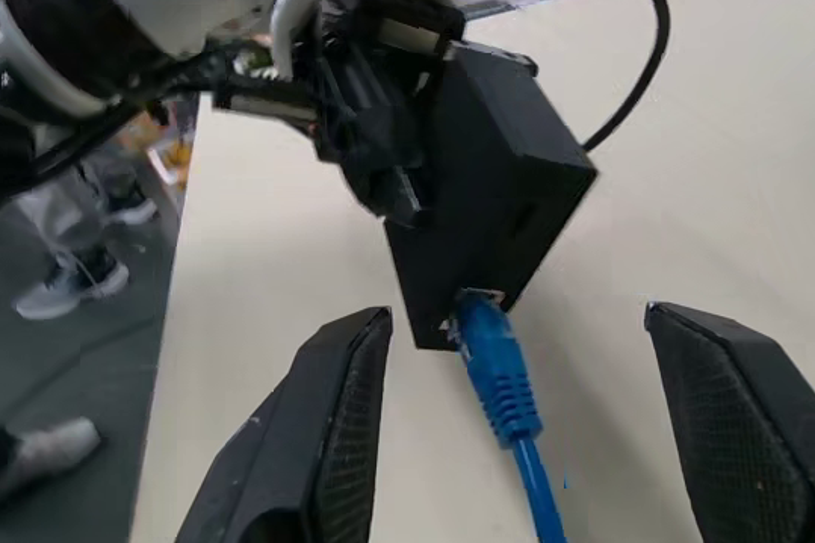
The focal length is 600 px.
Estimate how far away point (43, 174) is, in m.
0.264
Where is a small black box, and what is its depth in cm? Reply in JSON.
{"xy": [513, 173], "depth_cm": 11.2}
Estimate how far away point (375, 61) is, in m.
0.164
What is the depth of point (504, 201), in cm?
11.6
